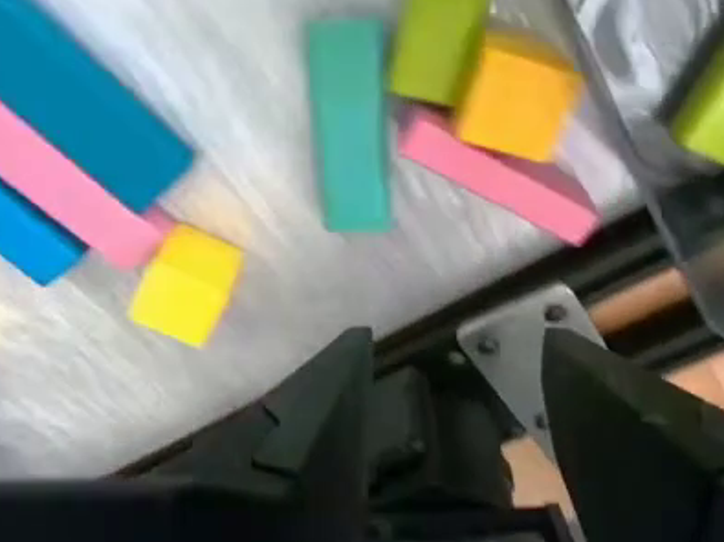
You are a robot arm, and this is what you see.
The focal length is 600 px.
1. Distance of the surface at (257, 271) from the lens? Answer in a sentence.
Along the camera's viewing axis, the surface at (257, 271) is 25.8 cm out.
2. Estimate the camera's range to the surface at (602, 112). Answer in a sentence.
The surface at (602, 112) lies at roughly 20.8 cm from the camera.
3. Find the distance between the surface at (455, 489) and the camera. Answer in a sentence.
The picture puts the surface at (455, 489) at a depth of 20.6 cm.
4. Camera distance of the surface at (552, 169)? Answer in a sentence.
The depth at the surface at (552, 169) is 21.4 cm.
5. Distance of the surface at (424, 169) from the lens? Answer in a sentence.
Seen from the camera, the surface at (424, 169) lies at a depth of 22.6 cm.
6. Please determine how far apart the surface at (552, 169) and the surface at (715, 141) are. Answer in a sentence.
Measured point to point, the surface at (552, 169) and the surface at (715, 141) are 5.5 cm apart.
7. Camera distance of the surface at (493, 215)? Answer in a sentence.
The estimated depth of the surface at (493, 215) from the camera is 23.4 cm.
